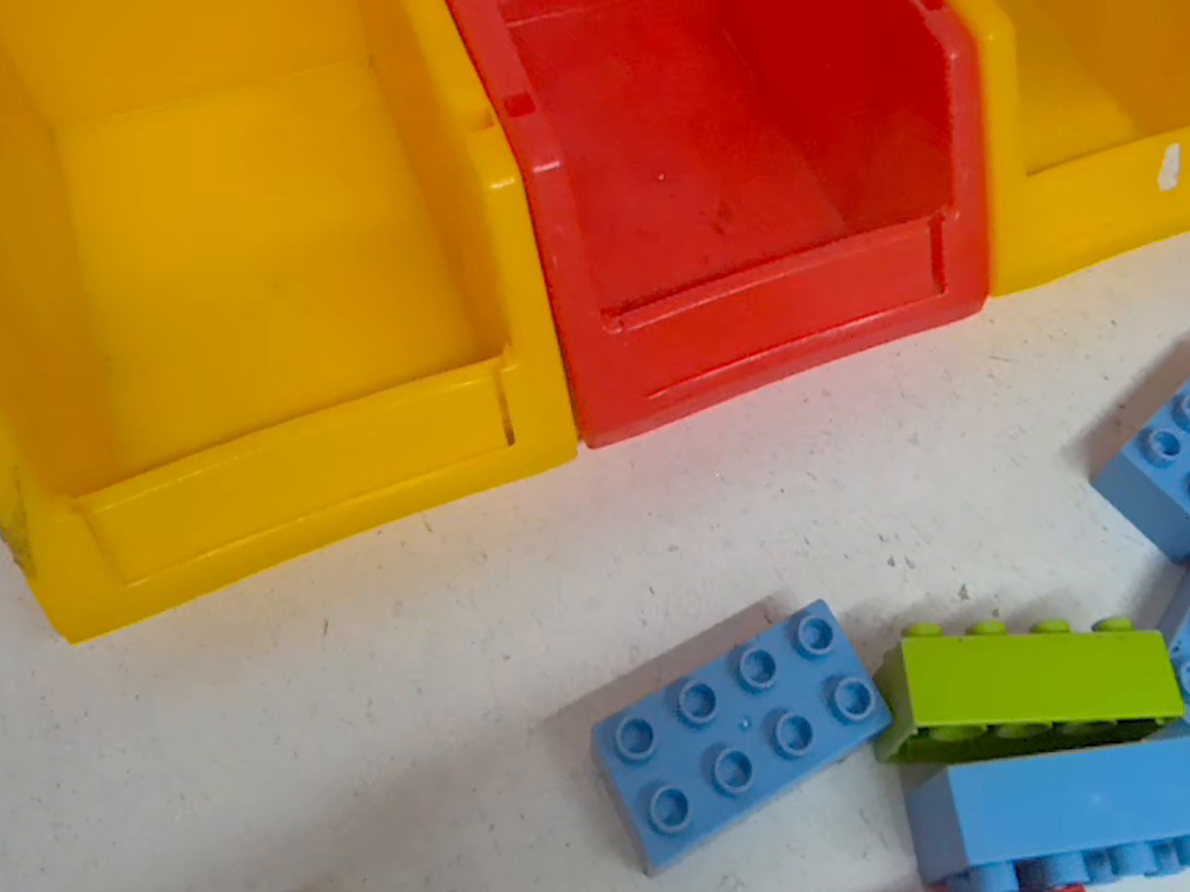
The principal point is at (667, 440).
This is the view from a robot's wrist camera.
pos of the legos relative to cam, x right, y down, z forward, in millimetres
(13, 65, 230)

